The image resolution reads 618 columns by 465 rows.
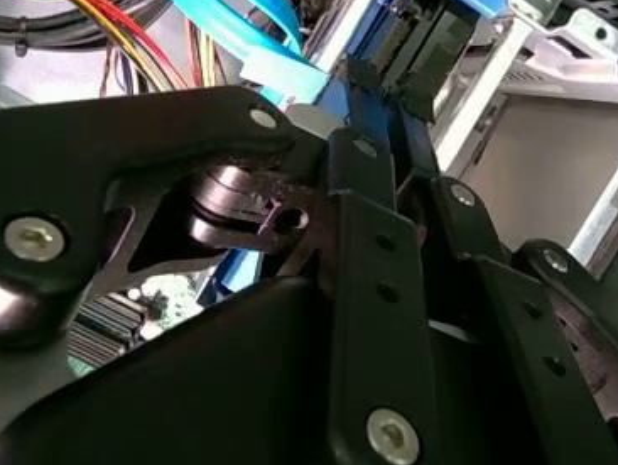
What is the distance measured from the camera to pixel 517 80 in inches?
9.77

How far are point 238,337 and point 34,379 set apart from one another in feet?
0.07

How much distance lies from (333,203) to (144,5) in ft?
0.59

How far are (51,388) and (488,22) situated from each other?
147 millimetres

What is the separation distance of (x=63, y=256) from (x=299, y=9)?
9.02 inches

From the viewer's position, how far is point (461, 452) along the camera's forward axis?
0.08 m

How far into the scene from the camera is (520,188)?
260 millimetres

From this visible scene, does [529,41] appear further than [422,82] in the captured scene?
Yes

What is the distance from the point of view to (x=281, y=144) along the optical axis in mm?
110

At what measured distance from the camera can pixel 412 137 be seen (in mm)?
142

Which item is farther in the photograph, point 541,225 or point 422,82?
point 541,225

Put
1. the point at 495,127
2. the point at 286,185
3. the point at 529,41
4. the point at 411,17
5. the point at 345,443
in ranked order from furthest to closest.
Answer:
1. the point at 495,127
2. the point at 529,41
3. the point at 411,17
4. the point at 286,185
5. the point at 345,443

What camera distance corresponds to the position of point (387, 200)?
0.11m

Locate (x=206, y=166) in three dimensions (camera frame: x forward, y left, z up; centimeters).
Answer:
(10.2, 1.5, 1.0)

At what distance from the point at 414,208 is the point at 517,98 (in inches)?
7.83

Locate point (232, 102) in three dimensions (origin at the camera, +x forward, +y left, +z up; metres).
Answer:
(0.111, 0.013, 0.022)

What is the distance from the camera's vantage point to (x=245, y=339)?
81 mm

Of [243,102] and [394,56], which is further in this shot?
[394,56]

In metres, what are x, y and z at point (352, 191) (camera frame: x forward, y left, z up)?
(0.103, -0.007, 0.006)

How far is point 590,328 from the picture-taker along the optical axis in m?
0.11

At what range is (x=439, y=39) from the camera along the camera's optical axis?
170 mm

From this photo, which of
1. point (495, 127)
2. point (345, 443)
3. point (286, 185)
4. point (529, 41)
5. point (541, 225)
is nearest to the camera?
point (345, 443)

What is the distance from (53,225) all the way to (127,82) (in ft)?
0.72
